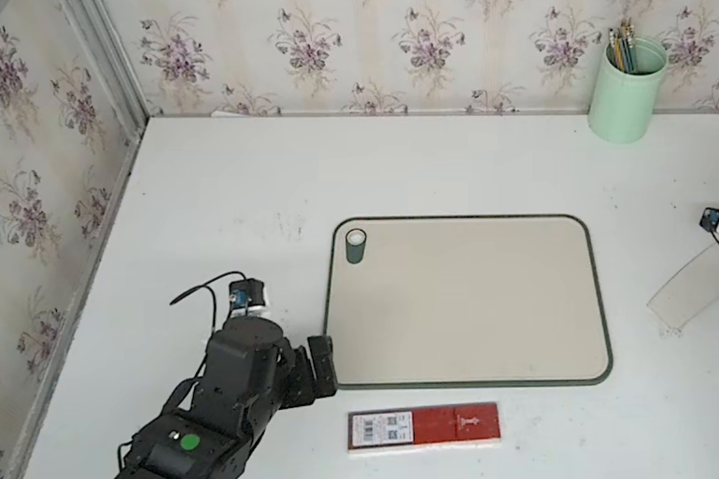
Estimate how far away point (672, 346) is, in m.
0.949
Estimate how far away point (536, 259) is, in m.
1.027
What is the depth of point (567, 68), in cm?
120.8
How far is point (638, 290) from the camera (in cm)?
99.7
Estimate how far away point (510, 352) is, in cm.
94.6
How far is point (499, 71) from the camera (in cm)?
120.6
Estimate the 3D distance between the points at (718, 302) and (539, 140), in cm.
40.9
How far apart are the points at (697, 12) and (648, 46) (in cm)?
9.5
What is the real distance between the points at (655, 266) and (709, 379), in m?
0.178
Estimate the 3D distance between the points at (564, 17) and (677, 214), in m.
0.372
